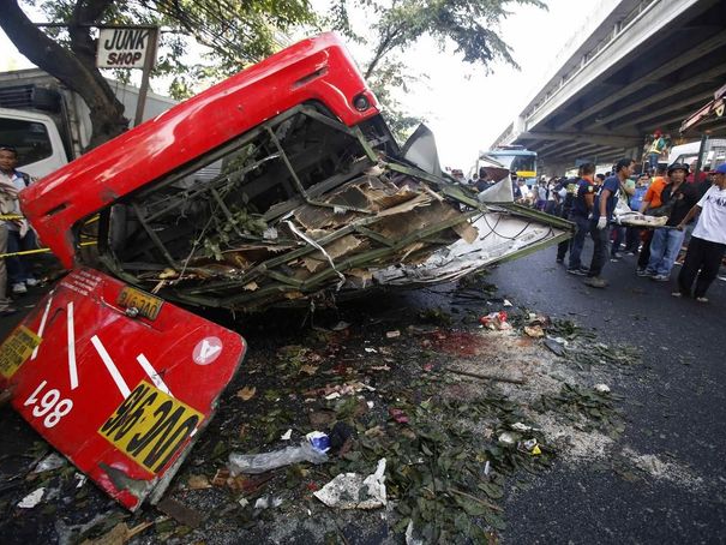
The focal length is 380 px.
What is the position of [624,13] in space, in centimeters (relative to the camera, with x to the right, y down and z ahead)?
(790, -780, 1132)

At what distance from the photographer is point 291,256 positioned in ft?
8.73

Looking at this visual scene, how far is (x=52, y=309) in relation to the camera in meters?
2.68

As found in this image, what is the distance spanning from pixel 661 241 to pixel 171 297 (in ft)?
22.4

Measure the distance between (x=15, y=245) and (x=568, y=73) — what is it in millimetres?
19736

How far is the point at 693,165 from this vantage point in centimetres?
1237

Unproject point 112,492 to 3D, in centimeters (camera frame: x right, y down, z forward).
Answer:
(-112, 98, 172)

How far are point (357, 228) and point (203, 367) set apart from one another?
4.30 feet

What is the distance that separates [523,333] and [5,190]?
17.7 ft

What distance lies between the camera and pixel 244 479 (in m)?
1.89

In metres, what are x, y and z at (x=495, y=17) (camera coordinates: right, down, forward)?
(4.13, -7.96, 11.79)

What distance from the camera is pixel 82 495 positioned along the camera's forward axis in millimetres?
1825

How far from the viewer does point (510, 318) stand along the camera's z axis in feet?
13.3

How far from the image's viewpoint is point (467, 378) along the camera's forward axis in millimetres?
2818

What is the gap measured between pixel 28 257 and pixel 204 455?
215 inches

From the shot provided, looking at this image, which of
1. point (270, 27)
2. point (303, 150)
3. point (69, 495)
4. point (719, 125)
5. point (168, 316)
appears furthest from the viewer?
point (719, 125)

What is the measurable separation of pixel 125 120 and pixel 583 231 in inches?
287

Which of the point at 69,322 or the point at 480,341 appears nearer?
the point at 69,322

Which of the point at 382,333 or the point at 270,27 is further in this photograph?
the point at 270,27

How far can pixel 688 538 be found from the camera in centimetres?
159

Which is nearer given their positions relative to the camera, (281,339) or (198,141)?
(198,141)

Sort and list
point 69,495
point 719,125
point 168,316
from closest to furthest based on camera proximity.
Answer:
point 69,495
point 168,316
point 719,125

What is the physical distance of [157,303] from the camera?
2.38 meters
